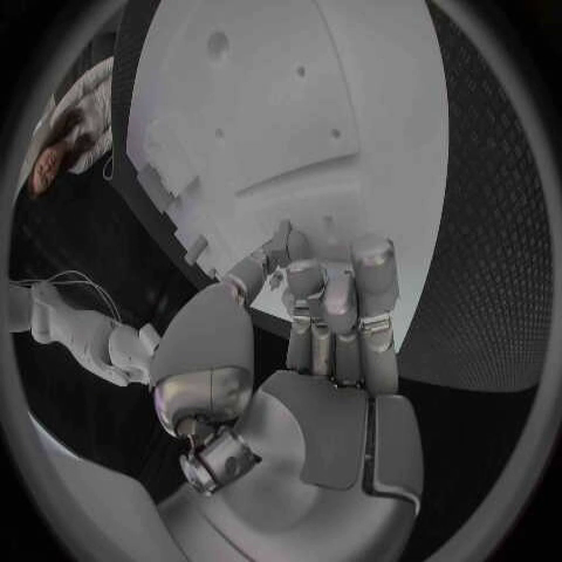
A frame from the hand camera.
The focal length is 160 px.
Say the depth of the spot at x=329, y=160. (in inches) A rough figure will do. It's roughly 3 inches from the lens.
What distance is there between the board at x=281, y=105 and the spot at x=206, y=194? (in inches) A rough figure will do. The distance is about 5 inches.
Which one is less deep in the scene, the spot at x=168, y=193 or the spot at x=303, y=150? The spot at x=303, y=150 is closer to the camera.
What's the depth of the board at x=281, y=105 in this frame? (in inches) A rough figure will do. I'd say 3 inches.
Is the spot at x=426, y=297 more than 3 inches from where the picture was taken? Yes or no? yes
From where this photo was taken, how far away is the spot at x=231, y=158? (in inches) A rough figure will do. The camera is 4 inches from the spot at x=231, y=158.
distance camera the spot at x=206, y=194
(in inches) A rough figure will do. Maybe 6 inches.
